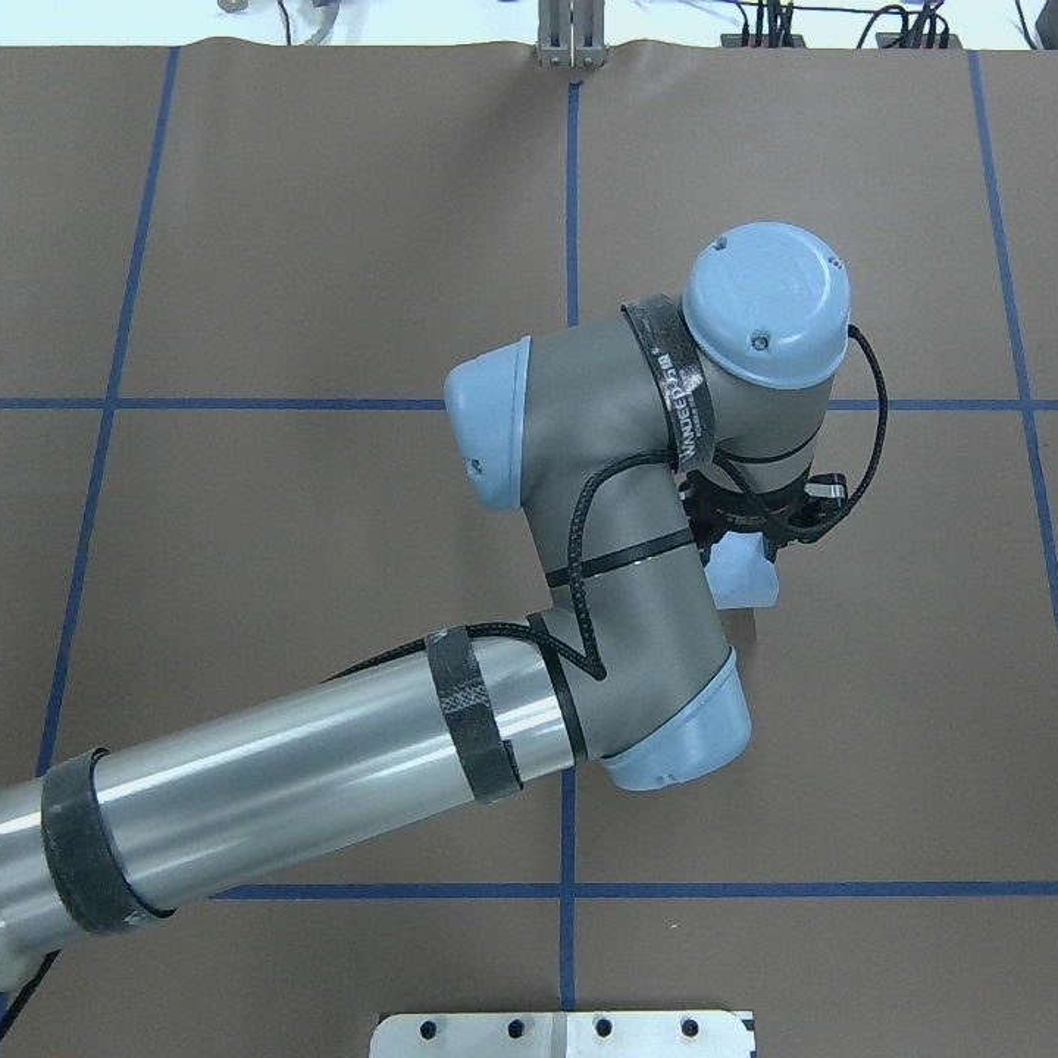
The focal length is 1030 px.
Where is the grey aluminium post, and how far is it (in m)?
(570, 34), 0.990 m
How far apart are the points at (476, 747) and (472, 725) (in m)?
0.01
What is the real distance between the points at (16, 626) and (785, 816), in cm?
62.5
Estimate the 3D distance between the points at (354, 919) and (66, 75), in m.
0.86
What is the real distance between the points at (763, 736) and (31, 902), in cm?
51.8
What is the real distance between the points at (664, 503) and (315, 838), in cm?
21.7
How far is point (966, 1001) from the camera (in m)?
0.74
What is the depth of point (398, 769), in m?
0.45
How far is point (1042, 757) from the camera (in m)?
0.80
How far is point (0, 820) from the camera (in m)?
0.43
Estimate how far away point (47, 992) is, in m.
0.73
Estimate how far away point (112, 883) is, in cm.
43.0
